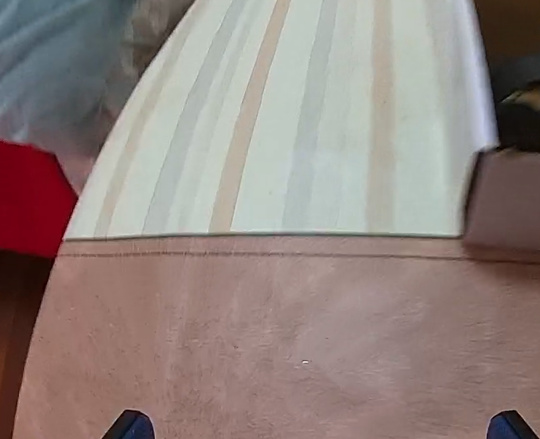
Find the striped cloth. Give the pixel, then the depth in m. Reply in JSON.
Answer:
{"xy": [302, 110], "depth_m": 0.242}

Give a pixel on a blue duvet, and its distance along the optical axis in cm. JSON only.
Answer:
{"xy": [37, 10], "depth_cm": 27.7}

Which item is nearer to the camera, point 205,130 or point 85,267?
point 85,267

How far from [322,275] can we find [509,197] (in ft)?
0.300

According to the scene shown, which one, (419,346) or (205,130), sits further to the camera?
(205,130)

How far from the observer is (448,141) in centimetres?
20.3

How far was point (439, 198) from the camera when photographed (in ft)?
0.617

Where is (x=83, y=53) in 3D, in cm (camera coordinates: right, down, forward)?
(-16.4, -15.1, 31.2)

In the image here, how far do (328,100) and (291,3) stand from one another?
0.136 metres

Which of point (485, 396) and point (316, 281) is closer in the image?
point (485, 396)

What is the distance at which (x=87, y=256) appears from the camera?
0.782 ft

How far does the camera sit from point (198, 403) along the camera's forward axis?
172 mm

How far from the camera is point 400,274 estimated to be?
0.574 ft

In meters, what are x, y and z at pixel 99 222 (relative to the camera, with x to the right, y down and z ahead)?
(-0.111, -0.002, 0.249)

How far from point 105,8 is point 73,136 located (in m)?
0.124

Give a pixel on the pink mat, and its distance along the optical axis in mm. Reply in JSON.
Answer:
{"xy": [316, 343], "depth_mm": 171}

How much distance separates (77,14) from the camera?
0.298 metres

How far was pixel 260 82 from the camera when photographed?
26.8cm

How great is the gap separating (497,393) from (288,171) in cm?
15.2

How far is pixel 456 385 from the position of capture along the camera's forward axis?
0.471ft
